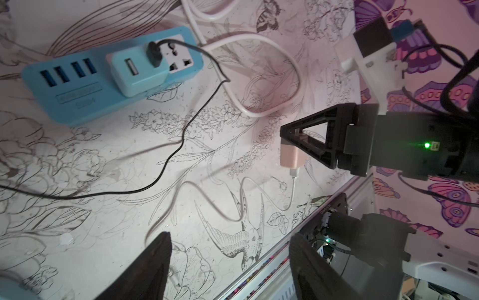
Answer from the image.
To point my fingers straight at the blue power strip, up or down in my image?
Up
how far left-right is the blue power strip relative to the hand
Left 13.9 centimetres
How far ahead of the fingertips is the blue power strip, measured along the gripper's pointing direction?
Approx. 9.2 centimetres
